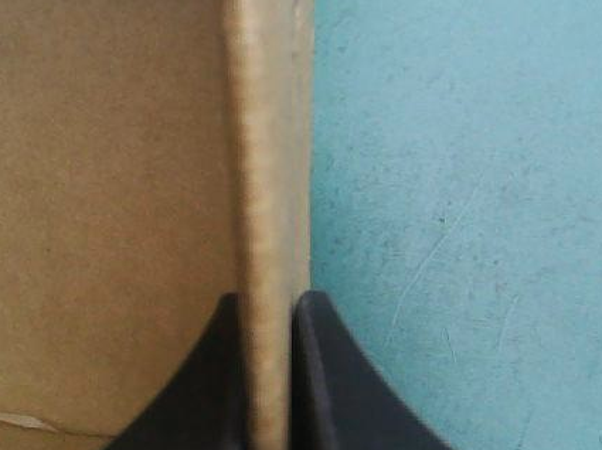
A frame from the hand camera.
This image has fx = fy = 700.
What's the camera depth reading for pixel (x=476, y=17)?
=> Looks like 37.2 centimetres.
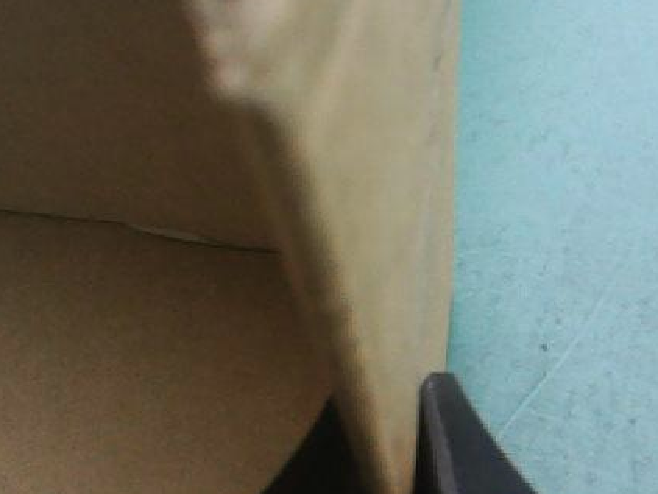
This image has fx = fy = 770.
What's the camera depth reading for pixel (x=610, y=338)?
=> Looks like 23.0 centimetres.
